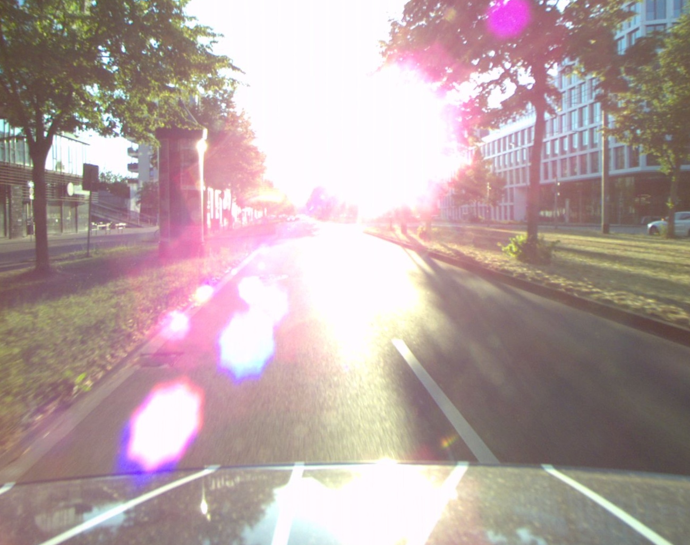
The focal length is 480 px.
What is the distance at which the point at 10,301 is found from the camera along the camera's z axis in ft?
28.7

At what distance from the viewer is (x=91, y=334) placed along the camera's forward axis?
19.8 ft

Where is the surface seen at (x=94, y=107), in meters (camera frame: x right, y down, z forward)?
(-7.30, -4.77, 12.91)

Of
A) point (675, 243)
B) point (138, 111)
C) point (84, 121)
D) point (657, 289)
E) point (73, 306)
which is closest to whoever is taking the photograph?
point (73, 306)

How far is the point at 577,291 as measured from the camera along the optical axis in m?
8.67

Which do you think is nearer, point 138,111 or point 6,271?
point 138,111

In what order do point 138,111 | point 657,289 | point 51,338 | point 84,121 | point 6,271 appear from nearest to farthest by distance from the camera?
point 51,338, point 657,289, point 138,111, point 84,121, point 6,271

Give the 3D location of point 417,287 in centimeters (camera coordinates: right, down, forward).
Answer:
(146, 27, 1060)

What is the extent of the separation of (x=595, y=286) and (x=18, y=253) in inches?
856

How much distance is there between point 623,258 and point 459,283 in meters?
6.71

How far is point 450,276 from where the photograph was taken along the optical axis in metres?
12.4

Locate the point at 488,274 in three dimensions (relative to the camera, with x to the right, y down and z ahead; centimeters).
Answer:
(321, -2, 1153)

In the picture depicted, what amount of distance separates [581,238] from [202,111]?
76.3 ft

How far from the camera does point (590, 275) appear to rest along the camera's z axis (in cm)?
1119

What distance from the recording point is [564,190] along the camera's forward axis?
32703 mm

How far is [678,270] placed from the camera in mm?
12372

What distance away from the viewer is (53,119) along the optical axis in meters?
10.8

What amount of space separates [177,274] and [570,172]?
247 ft

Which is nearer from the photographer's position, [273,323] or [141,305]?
[273,323]

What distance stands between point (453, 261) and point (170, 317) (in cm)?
896

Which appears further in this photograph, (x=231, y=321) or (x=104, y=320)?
(x=231, y=321)

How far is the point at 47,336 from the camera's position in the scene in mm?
6112

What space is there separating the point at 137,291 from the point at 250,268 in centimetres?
510
